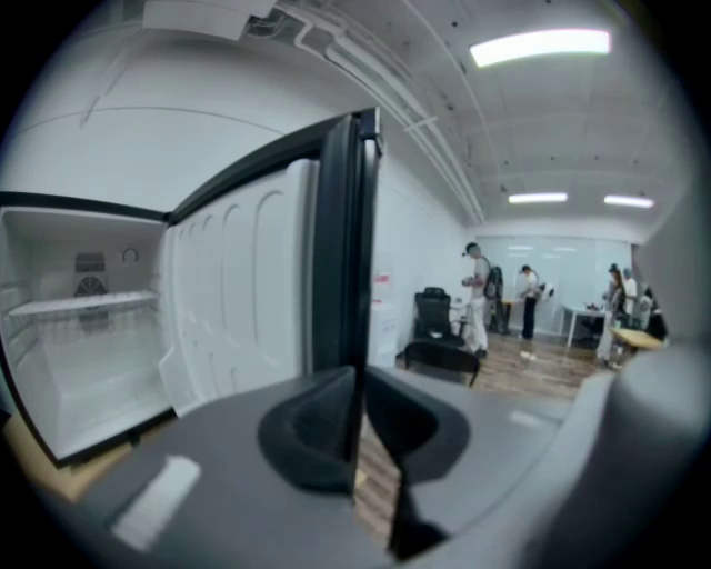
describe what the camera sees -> A gripper is at the edge of an open, empty mini fridge's door in a white-walled room, with several people, chairs and tables in the background.
camera to the spot at pixel (268, 240) distance pls -> 0.12 m
depth from camera for the spot at pixel (459, 258) -> 3.65 m
What's the distance to the fridge door at (240, 300) from the camera position? -> 0.13 m
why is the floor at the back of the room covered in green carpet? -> It isn't, it's brown wood-look flooring.
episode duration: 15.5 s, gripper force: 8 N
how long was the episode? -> The episode lasted 15.5 s.
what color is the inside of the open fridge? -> The inside of the fridge is white.
